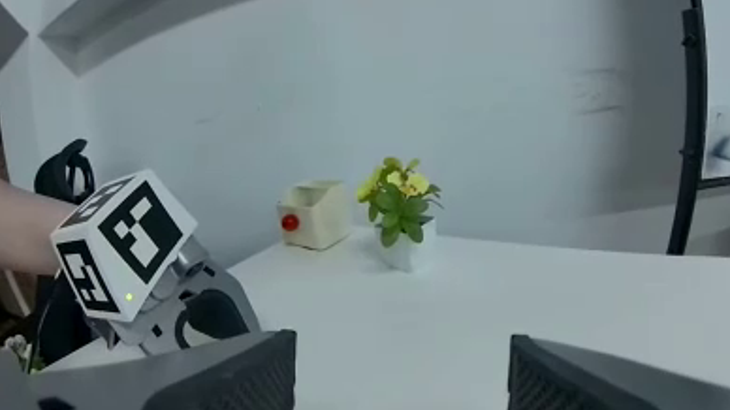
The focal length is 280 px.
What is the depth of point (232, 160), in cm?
69.8
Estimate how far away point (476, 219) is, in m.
0.749
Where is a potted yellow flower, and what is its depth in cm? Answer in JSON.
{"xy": [396, 194], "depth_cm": 36.1}
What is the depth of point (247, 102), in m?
0.655
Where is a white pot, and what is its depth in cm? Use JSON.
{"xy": [409, 254], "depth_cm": 38.1}
